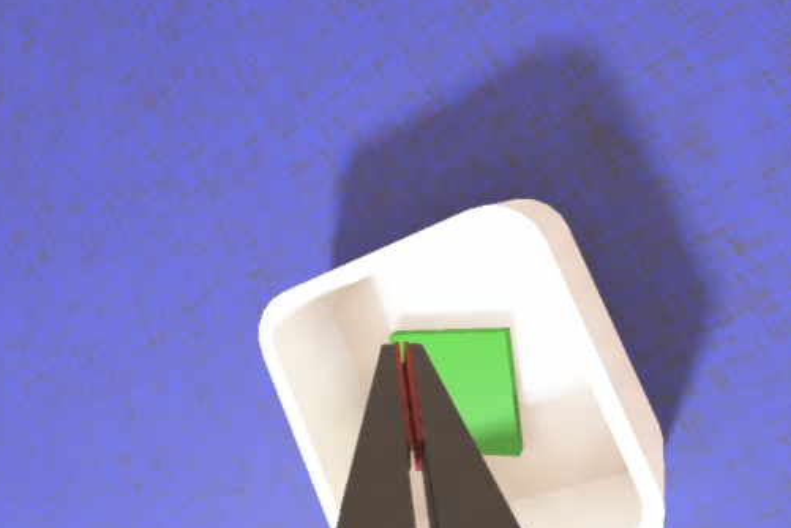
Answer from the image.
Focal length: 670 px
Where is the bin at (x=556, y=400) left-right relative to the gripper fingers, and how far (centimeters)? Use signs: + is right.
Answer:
+6.5
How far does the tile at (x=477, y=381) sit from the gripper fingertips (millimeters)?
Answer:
119
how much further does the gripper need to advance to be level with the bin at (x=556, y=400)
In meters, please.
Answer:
0.082
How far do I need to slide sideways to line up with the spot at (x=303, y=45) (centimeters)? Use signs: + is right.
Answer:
-2.9
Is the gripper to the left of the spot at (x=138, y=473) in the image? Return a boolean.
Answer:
False
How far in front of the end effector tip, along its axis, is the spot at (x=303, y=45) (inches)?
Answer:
6.7
